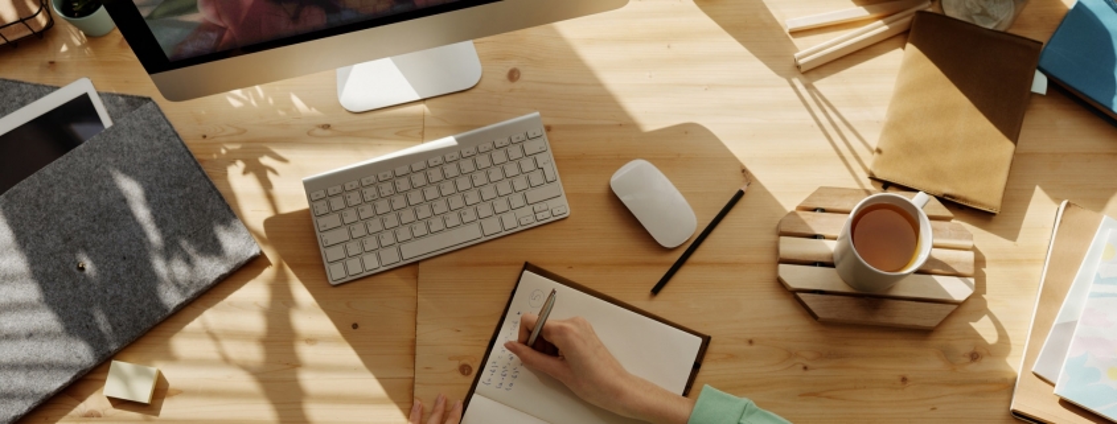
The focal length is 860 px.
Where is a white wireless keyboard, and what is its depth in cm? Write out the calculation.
Pixel: (435, 198)
Edge pixels: (319, 233), (554, 164)
Size in the image = √((554 − 319)² + (233 − 164)²) = 245 px
Physical size ≈ 27.3 cm
Distance = focal length × physical size / size in the image = 860 × 27.3 / 245 = 95.8 cm
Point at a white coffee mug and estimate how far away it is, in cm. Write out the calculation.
Pixel: (862, 267)
Edge pixels: (846, 283), (929, 197)
Size in the image = √((929 − 846)² + (283 − 197)²) = 120 px
Physical size ≈ 12.1 cm
Distance = focal length × physical size / size in the image = 860 × 12.1 / 120 = 86.7 cm
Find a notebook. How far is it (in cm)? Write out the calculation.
Pixel: (957, 110)
Edge pixels: (933, 194), (978, 28)
Size in the image = √((978 − 933)² + (194 − 28)²) = 172 px
Physical size ≈ 19.9 cm
Distance = focal length × physical size / size in the image = 860 × 19.9 / 172 = 99.5 cm
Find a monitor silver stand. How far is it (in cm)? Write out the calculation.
Pixel: (409, 77)
Edge pixels: (337, 93), (480, 62)
Size in the image = √((480 − 337)² + (93 − 62)²) = 146 px
Physical size ≈ 17.4 cm
Distance = focal length × physical size / size in the image = 860 × 17.4 / 146 = 102.5 cm
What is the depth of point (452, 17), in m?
0.869
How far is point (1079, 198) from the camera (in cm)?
96.3
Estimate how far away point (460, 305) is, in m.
0.929
